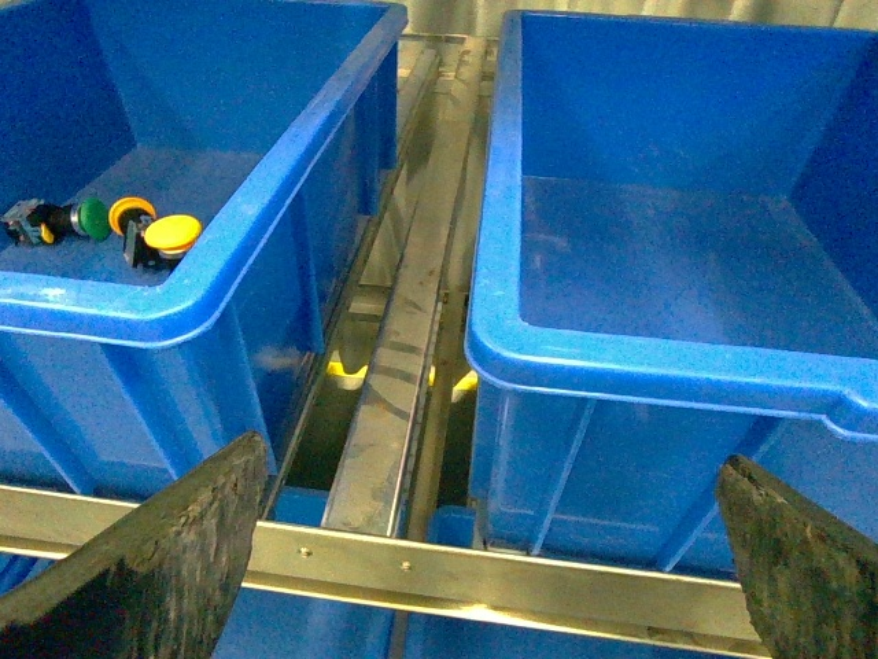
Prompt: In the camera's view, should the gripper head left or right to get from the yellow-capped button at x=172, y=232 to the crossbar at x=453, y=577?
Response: right

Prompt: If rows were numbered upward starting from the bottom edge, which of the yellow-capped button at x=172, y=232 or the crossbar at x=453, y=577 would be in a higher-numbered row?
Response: the yellow-capped button

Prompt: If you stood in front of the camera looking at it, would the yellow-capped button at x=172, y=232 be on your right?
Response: yes

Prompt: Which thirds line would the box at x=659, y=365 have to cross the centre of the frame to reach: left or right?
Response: left

